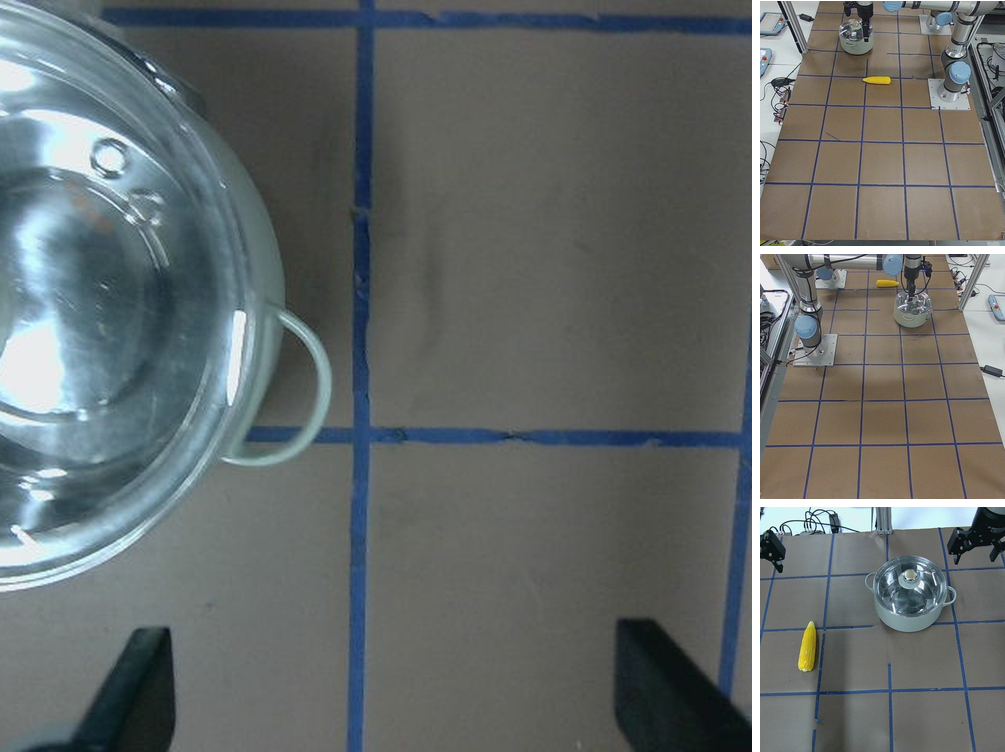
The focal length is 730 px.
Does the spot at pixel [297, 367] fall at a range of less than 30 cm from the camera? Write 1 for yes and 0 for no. 0
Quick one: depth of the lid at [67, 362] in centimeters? 38.6
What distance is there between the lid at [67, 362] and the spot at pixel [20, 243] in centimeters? 6.8
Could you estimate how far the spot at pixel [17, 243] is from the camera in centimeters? 37.8
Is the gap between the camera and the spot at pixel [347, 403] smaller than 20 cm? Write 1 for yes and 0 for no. 0
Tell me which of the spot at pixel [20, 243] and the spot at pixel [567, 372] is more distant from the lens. spot at pixel [567, 372]
